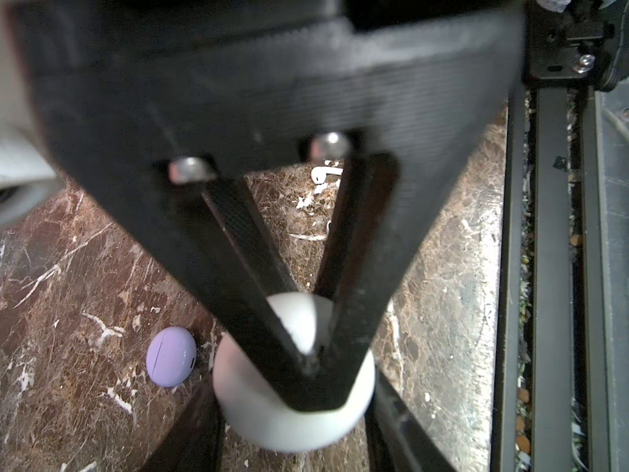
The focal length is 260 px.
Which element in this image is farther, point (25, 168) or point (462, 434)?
point (462, 434)

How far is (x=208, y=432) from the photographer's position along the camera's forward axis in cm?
7.8

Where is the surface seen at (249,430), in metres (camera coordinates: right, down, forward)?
(-0.019, 0.051, 0.075)

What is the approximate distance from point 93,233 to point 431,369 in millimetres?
410

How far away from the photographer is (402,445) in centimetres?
7.0

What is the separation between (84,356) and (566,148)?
1.678 feet

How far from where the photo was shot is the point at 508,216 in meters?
0.233

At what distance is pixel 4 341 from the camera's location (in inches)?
12.35

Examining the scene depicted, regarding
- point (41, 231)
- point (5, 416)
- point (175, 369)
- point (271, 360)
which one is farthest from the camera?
point (41, 231)

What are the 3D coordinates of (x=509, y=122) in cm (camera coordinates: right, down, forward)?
(17.7, -9.7, 25.4)

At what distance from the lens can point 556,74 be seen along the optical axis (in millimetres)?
246

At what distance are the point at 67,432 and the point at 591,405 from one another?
0.454 metres

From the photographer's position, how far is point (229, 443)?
22.9cm

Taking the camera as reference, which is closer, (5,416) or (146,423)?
(146,423)

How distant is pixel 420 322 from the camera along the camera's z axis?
0.225 metres

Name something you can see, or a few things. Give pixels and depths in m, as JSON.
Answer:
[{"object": "white case", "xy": [291, 425], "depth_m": 0.073}]

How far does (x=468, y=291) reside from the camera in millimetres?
224

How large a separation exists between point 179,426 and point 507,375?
8.92 inches
